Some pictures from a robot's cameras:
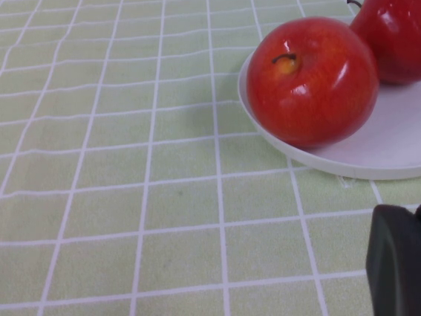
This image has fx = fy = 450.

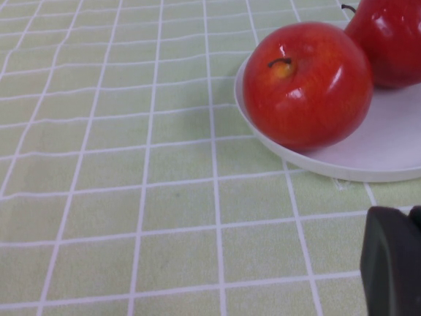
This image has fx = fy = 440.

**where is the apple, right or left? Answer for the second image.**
right

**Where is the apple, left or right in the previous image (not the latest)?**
right

